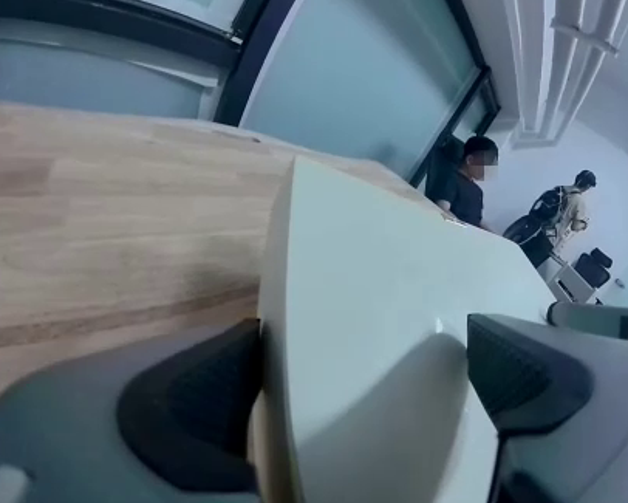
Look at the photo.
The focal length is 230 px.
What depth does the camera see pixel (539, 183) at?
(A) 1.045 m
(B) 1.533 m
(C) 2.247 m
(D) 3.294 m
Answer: (C)
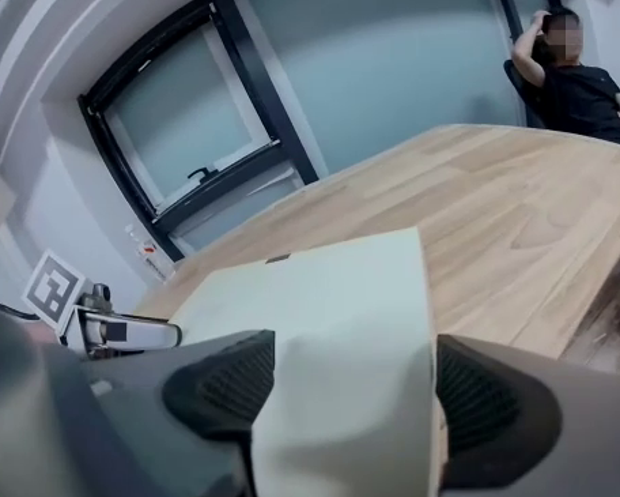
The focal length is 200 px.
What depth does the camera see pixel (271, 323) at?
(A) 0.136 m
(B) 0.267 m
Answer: (A)
